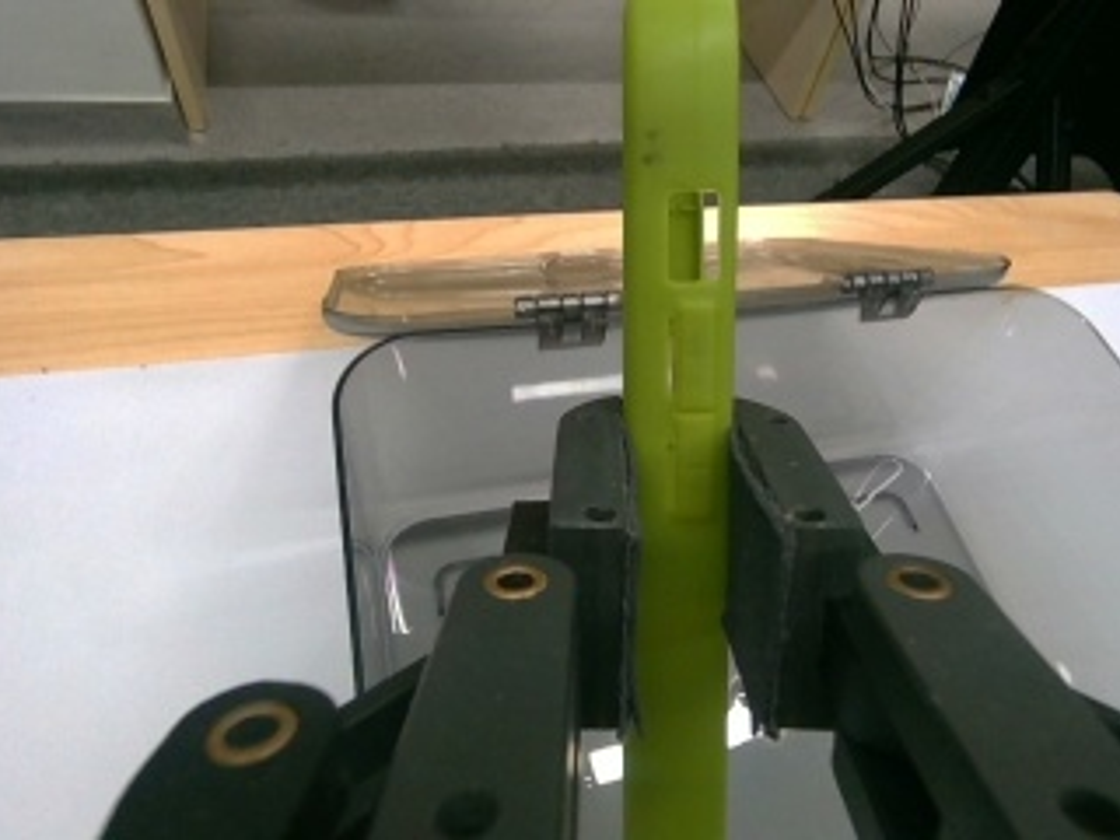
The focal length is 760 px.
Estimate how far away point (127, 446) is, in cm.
27.1
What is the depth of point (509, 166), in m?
1.40
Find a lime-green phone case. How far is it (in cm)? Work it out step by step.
Position in the image: (677, 351)
Endpoints: (628, 420), (733, 420)
Span in pixels = 733 − 628 = 105 px
Real span ≈ 1.3 cm
Distance = focal length × real span / span in pixels = 760 × 1.3 / 105 = 9.4 cm
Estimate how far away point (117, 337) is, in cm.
32.0
